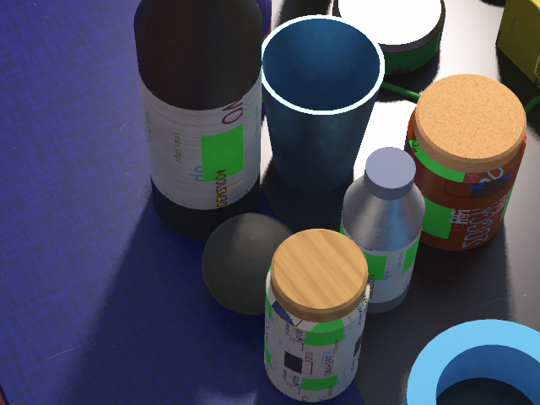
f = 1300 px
depth from camera for the cup @ (319,81)
In mm, please. Tell me briefly.
Answer:
The z-distance from the camera to the cup @ (319,81) is 913mm.
400mm — is the bottle @ (386,224) closer than that to the camera? Return a boolean.
Answer:
False
Tell me the distance between the camera and the jar @ (465,158). In mm, please. Use a full sentence.
Answer:
The estimated depth of the jar @ (465,158) from the camera is 807mm.
Under 2300mm from the camera, the spot at pixel (94,29)? Return a boolean.
Answer:
True
How far off is the spot at pixel (528,342) from whoever took this picture, in mm? Use a full sentence.
Answer:
The spot at pixel (528,342) appears at a camera distance of 807mm.
what's the real distance the cup @ (319,81) to the bottle @ (386,224)
In mm, please. Use a full sentence.
Answer:
The Euclidean distance from the cup @ (319,81) to the bottle @ (386,224) measures 165mm.
distance from the jar @ (465,158) to the spot at pixel (87,194), in mm? Use a full sentence.
Answer:
The real-world distance between the jar @ (465,158) and the spot at pixel (87,194) is approximately 276mm.
